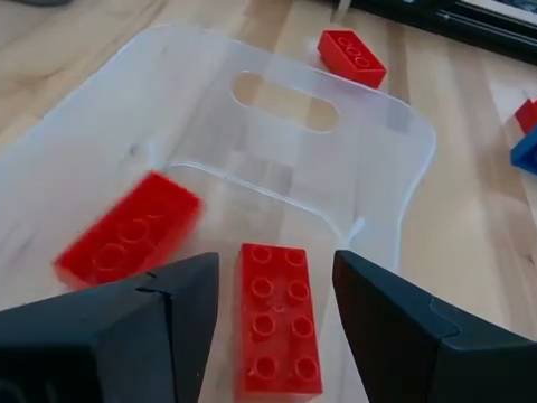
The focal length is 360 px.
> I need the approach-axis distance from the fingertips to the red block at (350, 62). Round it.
0.23 m
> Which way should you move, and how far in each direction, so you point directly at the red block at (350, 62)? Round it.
Right by 0.08 m and up by 0.06 m
